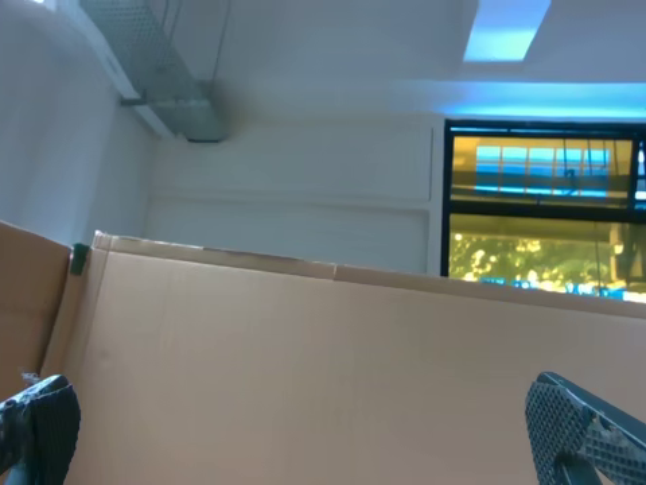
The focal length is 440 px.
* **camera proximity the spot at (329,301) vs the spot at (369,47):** The spot at (329,301).
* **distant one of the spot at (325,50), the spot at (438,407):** The spot at (325,50).
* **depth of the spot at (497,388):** 79.3 cm.
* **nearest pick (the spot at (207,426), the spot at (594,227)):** The spot at (207,426).
